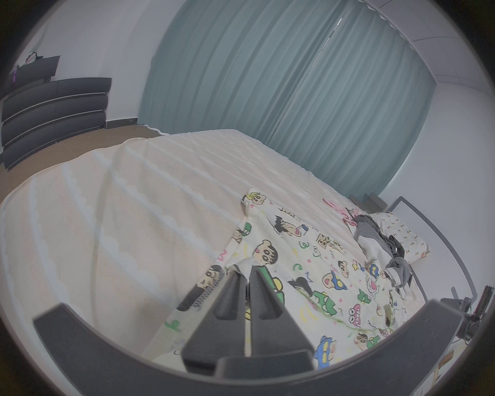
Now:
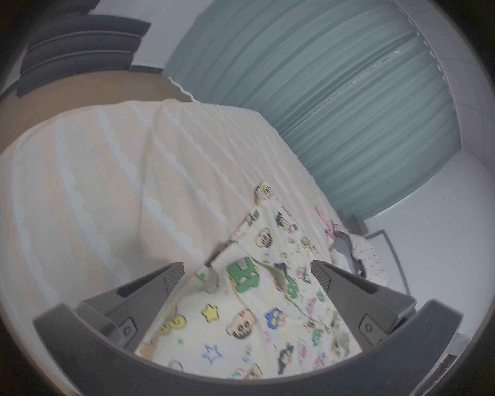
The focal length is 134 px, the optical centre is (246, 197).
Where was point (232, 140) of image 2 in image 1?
[206, 158]
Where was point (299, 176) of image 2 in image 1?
[295, 175]
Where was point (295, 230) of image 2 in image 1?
[306, 230]
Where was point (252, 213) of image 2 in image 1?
[242, 227]
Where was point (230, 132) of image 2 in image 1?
[204, 152]
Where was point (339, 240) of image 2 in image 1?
[362, 225]
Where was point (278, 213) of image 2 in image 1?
[277, 217]
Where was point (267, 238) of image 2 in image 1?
[270, 251]
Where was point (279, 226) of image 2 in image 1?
[281, 232]
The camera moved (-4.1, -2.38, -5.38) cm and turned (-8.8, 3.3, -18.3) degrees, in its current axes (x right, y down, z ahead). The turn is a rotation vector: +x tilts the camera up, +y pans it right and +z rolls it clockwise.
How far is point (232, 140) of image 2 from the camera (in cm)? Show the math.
Match in image 1: (206, 158)
Lens distortion: small
Corrected for the turn = (206, 158) rotated by (8.8, -3.3, 18.3) degrees = (214, 121)
Disparity in y = 121 − 140 = -19 px
Pixels from centre = 121 − 197 = -76 px
Depth = (focal length × move down − pixels from centre × move ahead) ÷ disparity = (134 × (-2.38) − (-76) × (-5.38)) ÷ (-19) = (-318.92 − 408.88) ÷ (-19) = -727.8 ÷ (-19) = 38.3 cm
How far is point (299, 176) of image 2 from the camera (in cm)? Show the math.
Match in image 1: (295, 175)
Lens distortion: small
Corrected for the turn = (295, 175) rotated by (8.8, -3.3, 18.3) degrees = (295, 170)
Disparity in y = 170 − 176 = -6 px, too small to triangulate
Estimated depth ≈ 76.2 cm
